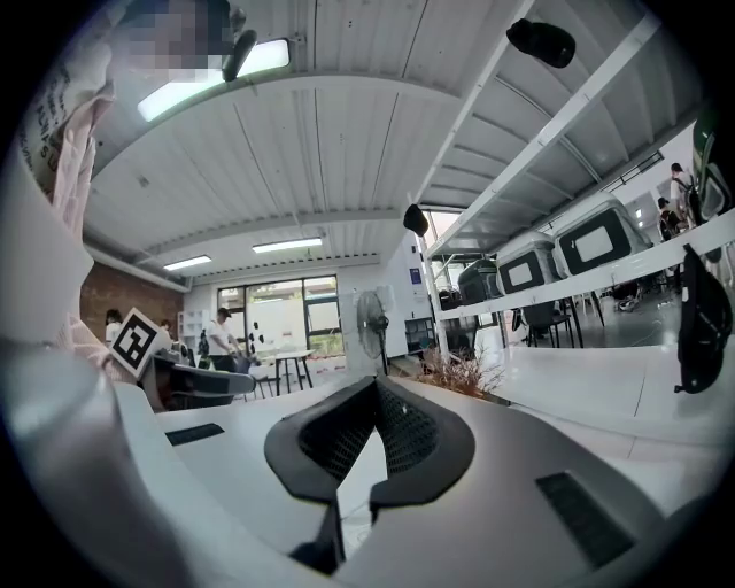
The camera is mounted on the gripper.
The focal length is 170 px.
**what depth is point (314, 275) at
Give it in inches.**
approximately 174.4 in

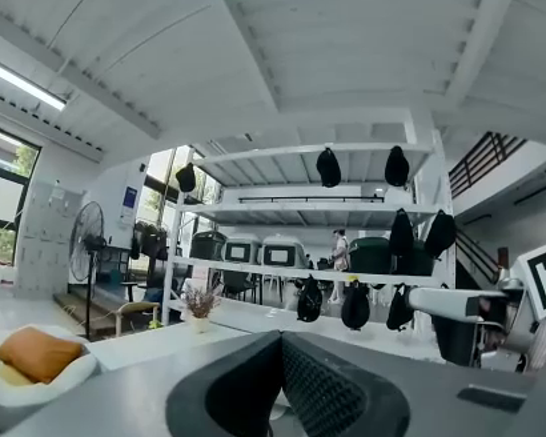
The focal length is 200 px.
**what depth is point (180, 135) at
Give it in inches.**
approximately 104.8 in

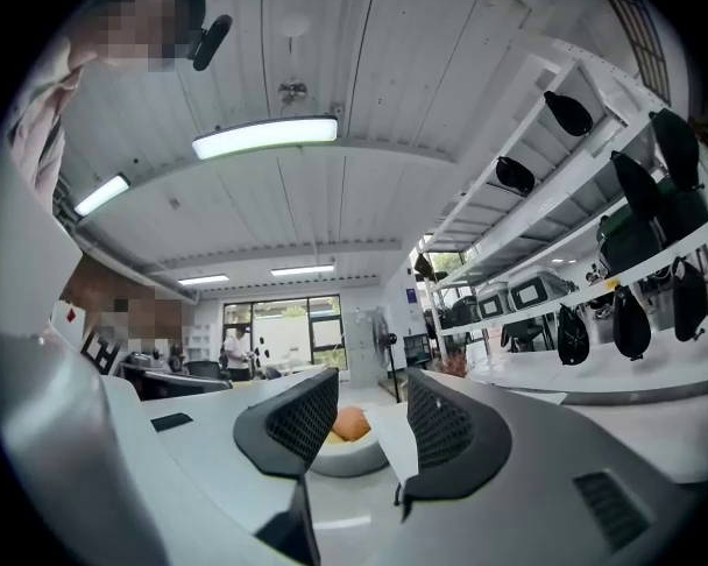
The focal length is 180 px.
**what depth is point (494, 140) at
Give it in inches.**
approximately 45.1 in

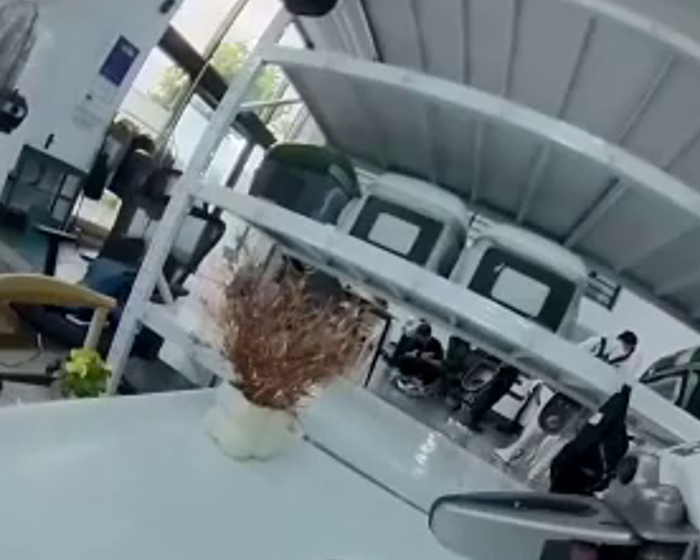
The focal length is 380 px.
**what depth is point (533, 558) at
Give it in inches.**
approximately 5.1 in

